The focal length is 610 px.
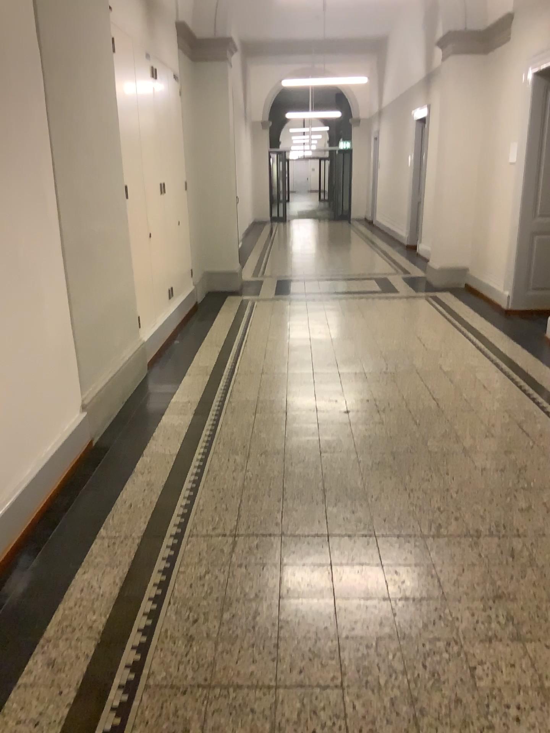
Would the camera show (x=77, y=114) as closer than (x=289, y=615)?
No

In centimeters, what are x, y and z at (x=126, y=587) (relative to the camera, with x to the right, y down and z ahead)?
(-57, 88, 234)

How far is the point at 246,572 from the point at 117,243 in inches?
104

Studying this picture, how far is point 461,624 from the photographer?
6.93ft

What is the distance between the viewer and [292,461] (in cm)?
339

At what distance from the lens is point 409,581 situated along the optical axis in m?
2.34

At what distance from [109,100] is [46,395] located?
224 centimetres

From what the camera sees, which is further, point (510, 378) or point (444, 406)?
point (510, 378)

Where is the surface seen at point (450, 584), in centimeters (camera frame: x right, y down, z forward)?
(67, 86, 232)

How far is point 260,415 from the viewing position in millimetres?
4043

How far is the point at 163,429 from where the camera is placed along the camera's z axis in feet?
12.6

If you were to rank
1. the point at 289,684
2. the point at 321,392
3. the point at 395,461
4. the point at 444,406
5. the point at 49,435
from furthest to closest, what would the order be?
the point at 321,392 > the point at 444,406 > the point at 395,461 > the point at 49,435 > the point at 289,684

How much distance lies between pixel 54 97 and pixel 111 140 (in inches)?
41.0

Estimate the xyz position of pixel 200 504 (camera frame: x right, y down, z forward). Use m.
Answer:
(-0.35, 0.70, 2.94)

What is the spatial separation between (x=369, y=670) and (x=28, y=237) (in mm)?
2250

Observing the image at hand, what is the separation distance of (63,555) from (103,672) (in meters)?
0.71

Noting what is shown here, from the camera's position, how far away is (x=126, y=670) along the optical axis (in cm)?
193

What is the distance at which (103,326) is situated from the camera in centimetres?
396

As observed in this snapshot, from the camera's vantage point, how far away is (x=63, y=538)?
2.65 m

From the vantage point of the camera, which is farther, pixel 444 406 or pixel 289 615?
pixel 444 406

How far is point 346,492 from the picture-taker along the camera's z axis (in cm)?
302

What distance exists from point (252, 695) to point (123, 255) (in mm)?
3250

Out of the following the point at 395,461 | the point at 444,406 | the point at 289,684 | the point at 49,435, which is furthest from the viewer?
the point at 444,406
